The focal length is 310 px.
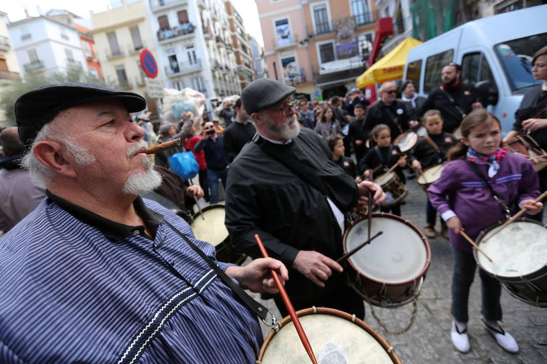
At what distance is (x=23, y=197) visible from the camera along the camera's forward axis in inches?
91.7

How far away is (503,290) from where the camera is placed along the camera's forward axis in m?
3.01

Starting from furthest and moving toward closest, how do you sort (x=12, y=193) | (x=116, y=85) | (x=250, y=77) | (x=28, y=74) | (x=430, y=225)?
(x=250, y=77) > (x=116, y=85) > (x=28, y=74) > (x=430, y=225) > (x=12, y=193)

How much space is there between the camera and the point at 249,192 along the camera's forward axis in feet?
6.40

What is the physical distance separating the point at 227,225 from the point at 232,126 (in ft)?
12.5

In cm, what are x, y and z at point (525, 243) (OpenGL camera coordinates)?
(163, -40, -198)

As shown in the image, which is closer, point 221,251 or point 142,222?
point 142,222

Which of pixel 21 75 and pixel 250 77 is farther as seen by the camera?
pixel 250 77

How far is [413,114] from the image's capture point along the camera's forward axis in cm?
546

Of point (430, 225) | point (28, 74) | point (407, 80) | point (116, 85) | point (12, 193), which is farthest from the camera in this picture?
point (116, 85)

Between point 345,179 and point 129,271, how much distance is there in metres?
1.55

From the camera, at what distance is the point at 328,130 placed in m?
7.93

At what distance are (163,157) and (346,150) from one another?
4.53 meters

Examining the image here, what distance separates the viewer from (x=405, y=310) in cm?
292

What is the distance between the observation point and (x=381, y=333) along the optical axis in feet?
9.02

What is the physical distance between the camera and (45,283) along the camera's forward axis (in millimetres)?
847

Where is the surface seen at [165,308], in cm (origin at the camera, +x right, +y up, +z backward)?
(-36, -42, -102)

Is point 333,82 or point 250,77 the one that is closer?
point 333,82

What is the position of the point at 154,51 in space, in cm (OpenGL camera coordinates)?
(-1429, 1565, -3675)

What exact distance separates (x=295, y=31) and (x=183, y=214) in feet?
112

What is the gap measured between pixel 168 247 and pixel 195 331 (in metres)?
0.33

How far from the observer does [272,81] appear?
7.07ft

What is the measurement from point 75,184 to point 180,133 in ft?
16.0
